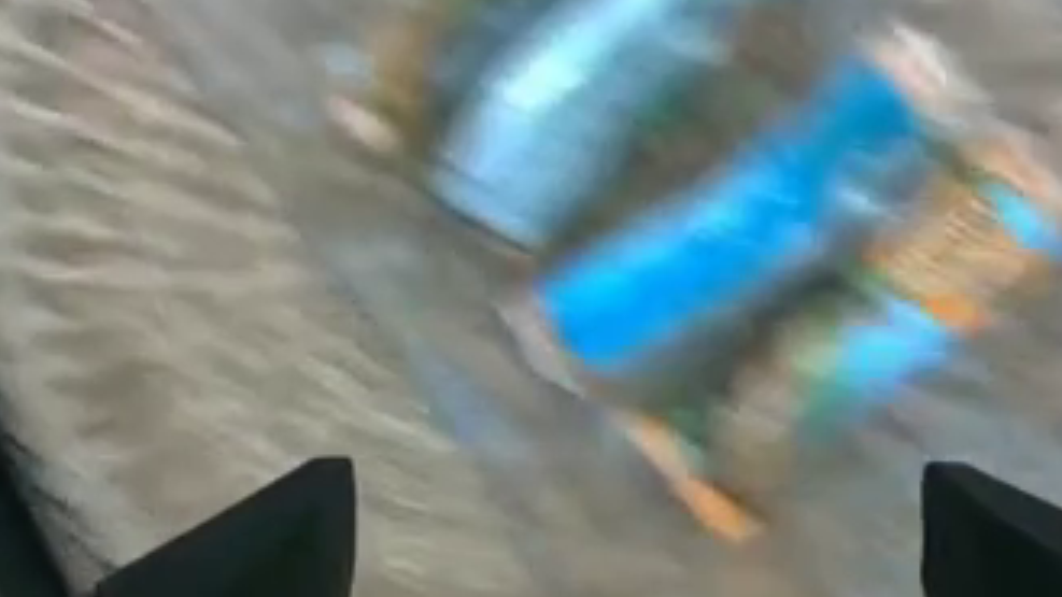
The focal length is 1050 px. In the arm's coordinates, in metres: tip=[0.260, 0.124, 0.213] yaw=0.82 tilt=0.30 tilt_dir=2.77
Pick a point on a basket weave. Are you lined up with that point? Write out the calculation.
Basket weave: at (214, 333)
Spot straight below the gripper: (656, 346)
Error right in the picture ≈ -0.141 m
Error up in the picture ≈ 0.001 m
Picture right, in the arm's axes = (cos(yaw), sin(yaw)) = (cos(0.82), sin(0.82)) = (0.682, 0.731)
Picture up, in the arm's axes = (-sin(yaw), cos(yaw)) = (-0.731, 0.682)
Move = error right · picture right + error up · picture up = -0.141 · (0.682, 0.731) + 0.001 · (-0.731, 0.682) = (-0.097, -0.102) m
New position = tip + move = (0.260, 0.124) + (-0.097, -0.102) = (0.163, 0.022) m
Distance to move = √((-0.097)² + (-0.102)²) = 0.141 m
Lined up (within 0.02 m)? 0.141 ≥ 0.02, so no
